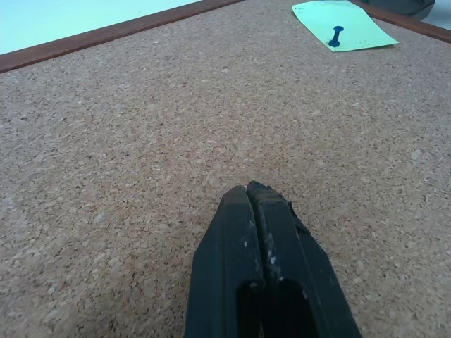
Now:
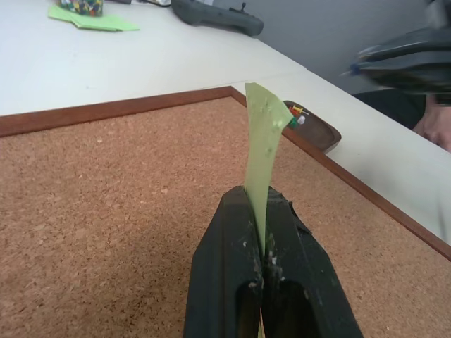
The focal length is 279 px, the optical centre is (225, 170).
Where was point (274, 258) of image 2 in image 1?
on the gripper
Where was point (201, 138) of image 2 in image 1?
[258, 24]
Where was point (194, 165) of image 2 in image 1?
[252, 46]
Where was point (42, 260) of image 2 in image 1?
[122, 124]
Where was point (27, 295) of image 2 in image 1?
[115, 146]
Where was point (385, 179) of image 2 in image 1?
out of view
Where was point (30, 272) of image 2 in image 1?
[114, 131]
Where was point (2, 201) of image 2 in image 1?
[83, 87]
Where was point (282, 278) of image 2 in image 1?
on the gripper
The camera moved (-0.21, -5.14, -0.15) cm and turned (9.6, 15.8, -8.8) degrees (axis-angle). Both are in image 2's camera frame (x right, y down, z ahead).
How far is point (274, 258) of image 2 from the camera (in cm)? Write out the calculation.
Match in image 1: it moves with the camera, so can't triangulate
Estimated depth ≈ 6.1 cm
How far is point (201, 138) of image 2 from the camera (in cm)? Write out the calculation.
Match in image 1: (258, 24)
Lens distortion: small
Without the rotation = (258, 24) rotated by (-9.6, -15.8, 8.8) degrees = (198, 80)
Disparity in y = 80 − 138 = -58 px
Pixels from centre = 80 − 170 = -90 px
Depth = (focal length × move down − pixels from centre × move ahead) / disparity = (279 × (-5.14) − (-90) × (-0.15)) / (-58) = (-1434.06 − 13.5) / (-58) = -1447.56 / (-58) = 25.0 cm
